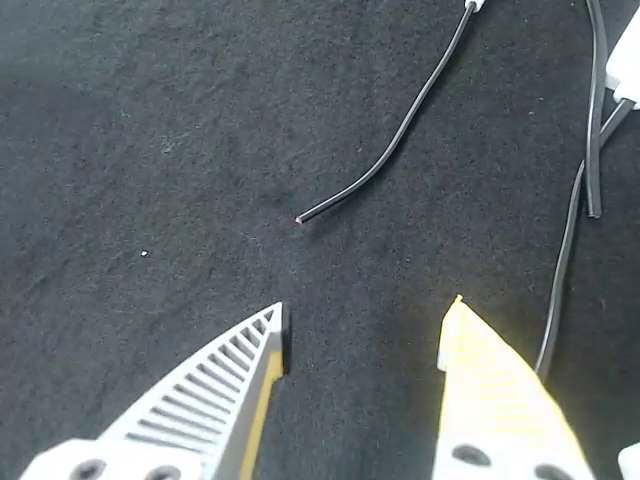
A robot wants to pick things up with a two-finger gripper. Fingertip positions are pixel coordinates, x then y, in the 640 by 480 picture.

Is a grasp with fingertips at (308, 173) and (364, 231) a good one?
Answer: Yes

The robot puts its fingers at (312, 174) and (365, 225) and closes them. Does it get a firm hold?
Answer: Yes

